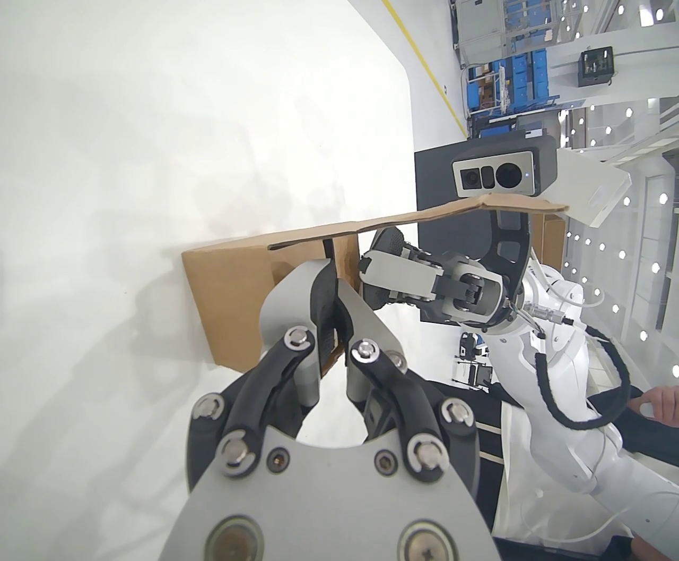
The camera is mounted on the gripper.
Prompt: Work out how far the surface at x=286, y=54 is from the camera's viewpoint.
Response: 21.8 cm

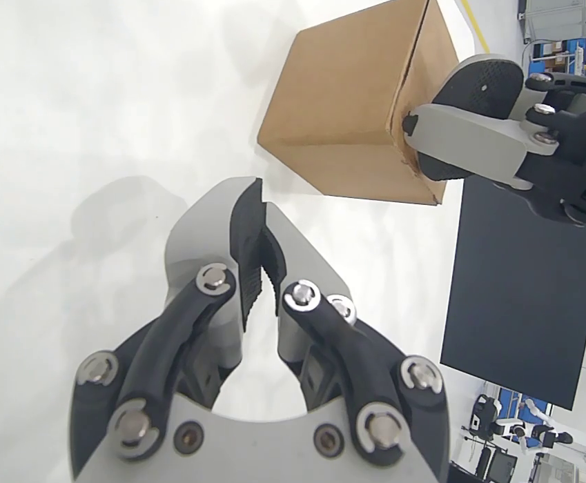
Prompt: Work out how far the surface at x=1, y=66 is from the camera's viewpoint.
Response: 8.9 cm

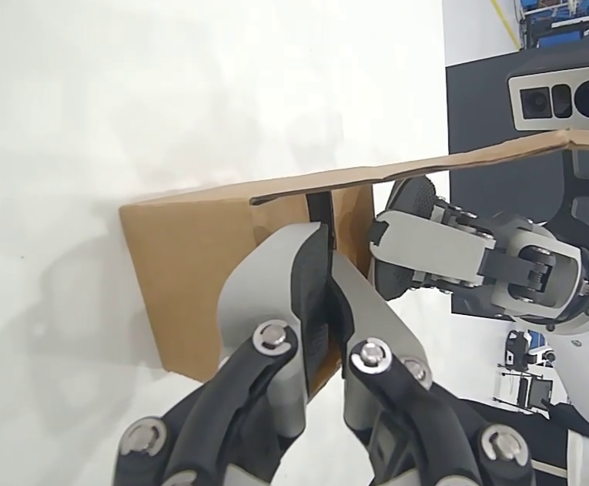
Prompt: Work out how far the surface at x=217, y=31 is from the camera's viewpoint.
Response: 20.0 cm

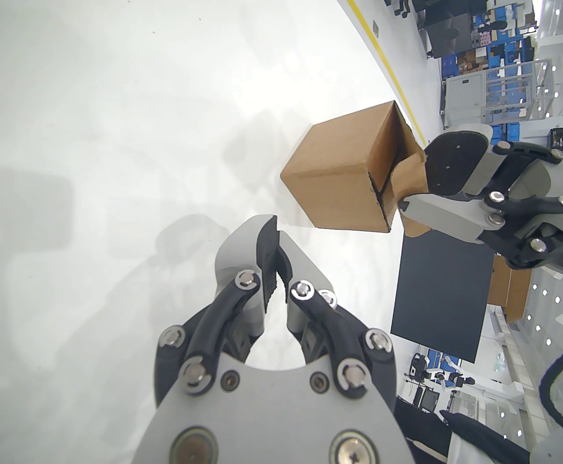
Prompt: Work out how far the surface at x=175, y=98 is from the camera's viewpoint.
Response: 12.3 cm

